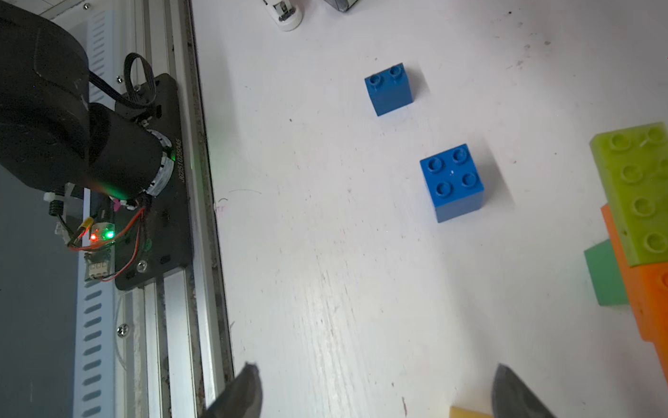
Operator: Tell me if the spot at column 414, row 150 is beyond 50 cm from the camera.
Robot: No
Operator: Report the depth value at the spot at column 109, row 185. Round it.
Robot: 28 cm
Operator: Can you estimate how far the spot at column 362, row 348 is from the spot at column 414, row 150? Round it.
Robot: 14 cm
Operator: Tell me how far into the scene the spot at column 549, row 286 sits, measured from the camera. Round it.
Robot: 19 cm
